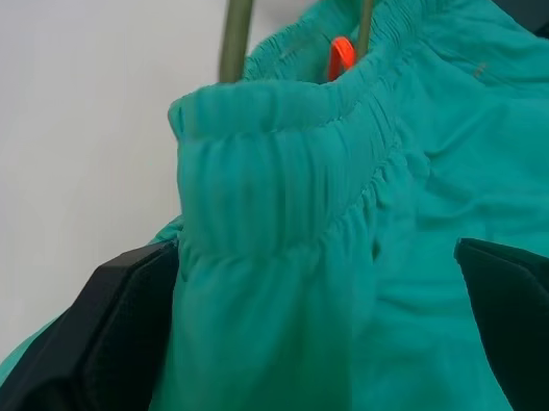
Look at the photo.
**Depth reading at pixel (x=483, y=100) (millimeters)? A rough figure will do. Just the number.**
158

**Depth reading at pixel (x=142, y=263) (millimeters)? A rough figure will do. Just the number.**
77

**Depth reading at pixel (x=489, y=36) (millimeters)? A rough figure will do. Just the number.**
169

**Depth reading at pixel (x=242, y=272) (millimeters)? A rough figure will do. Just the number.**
73

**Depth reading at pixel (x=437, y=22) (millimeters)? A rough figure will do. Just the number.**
173

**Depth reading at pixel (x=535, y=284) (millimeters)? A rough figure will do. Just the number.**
72

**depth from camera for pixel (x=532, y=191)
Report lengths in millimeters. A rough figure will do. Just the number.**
144

